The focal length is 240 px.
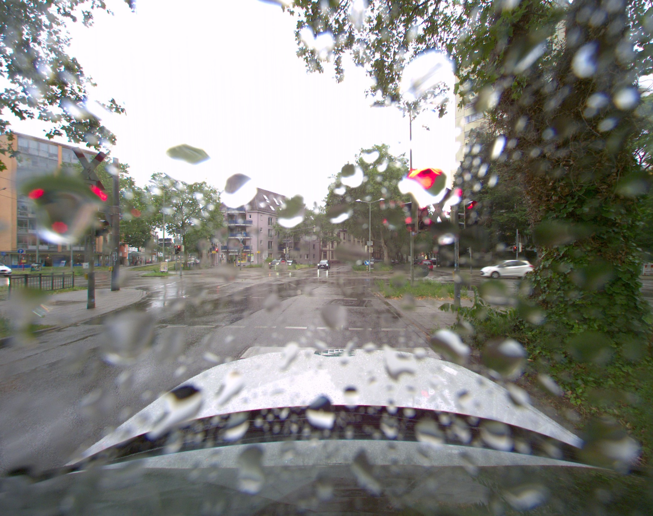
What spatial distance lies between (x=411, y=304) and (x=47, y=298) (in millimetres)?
14327

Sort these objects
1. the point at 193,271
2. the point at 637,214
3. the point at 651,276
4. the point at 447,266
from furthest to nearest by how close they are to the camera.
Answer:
the point at 447,266
the point at 193,271
the point at 637,214
the point at 651,276

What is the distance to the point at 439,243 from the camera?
4048 cm

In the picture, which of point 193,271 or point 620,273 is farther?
point 193,271

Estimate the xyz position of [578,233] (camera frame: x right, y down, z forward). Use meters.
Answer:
(25.06, -2.30, 24.73)

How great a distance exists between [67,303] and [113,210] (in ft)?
12.6

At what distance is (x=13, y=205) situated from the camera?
135ft

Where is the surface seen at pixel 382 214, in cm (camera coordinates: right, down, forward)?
(789, -638, 3769)

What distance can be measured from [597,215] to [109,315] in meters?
35.3

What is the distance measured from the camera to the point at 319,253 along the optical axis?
7322cm

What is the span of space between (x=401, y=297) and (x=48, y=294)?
15857mm

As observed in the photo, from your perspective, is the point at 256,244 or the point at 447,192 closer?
the point at 447,192

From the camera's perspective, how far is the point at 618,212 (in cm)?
2264

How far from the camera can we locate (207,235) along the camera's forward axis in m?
34.4

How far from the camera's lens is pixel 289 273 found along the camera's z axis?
98.9 feet

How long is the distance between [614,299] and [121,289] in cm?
2187

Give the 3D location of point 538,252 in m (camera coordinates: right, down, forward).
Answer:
(32.75, -0.64, 38.54)

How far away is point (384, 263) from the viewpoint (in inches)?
1427

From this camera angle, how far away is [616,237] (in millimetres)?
26320

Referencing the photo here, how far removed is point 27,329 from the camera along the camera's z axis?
5223 mm

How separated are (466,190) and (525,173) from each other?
3.67 m

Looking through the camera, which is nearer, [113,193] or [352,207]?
[113,193]

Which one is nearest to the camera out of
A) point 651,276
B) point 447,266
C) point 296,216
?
point 651,276
